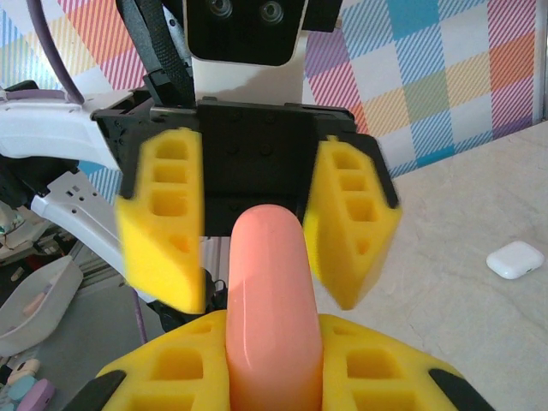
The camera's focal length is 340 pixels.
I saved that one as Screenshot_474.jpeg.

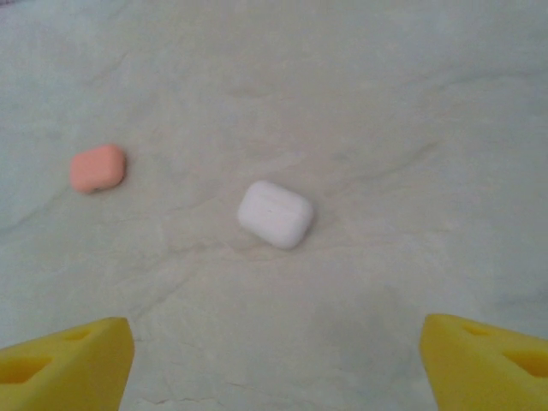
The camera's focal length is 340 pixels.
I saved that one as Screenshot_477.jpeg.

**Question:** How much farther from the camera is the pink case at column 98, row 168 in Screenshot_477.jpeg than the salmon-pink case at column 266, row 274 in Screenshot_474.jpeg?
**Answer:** 257 mm

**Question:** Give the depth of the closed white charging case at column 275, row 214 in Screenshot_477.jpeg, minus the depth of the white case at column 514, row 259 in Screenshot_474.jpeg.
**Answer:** -170 mm

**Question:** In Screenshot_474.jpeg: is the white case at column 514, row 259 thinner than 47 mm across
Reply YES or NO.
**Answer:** NO

